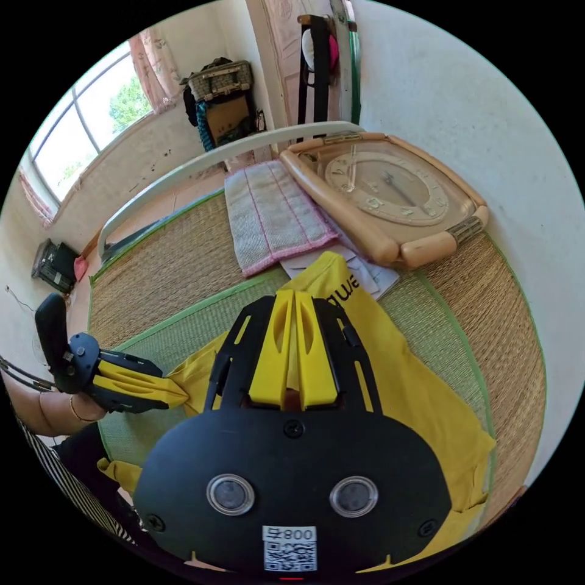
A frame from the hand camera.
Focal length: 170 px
Q1. Tell me how much more distant the spot at [423, 203] is than the spot at [380, 236]. Give it in centimeters. Tell me briefly.
A1. Something like 6.8 centimetres.

Q2. Tell me how much more distant the spot at [329, 147] is than the spot at [397, 382]. Give it in centimeters. Tell me briefly.
A2. Something like 16.6 centimetres.

Q3. Tell me how much more distant the spot at [214, 228] is than the spot at [421, 344]. Give it in centimeters. Tell me briefly.
A3. Something like 13.9 centimetres.

Q4. Distance from camera to the spot at [356, 269]: does it exceed 12 centimetres? Return a boolean.
A4. true

